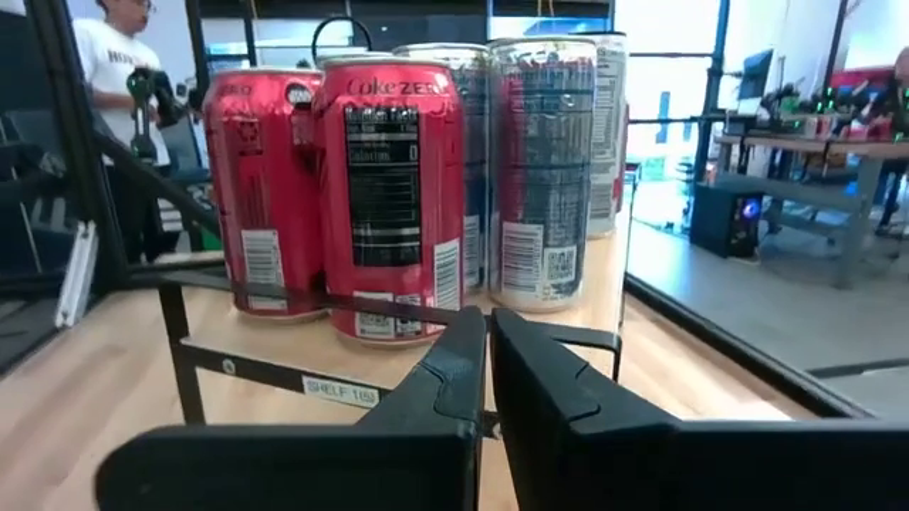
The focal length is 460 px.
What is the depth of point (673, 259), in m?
3.124
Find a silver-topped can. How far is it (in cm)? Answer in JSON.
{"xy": [544, 66], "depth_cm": 21.4}
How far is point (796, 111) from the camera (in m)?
3.262
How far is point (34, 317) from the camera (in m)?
0.578
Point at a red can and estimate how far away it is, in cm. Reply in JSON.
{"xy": [260, 98], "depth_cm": 20.0}
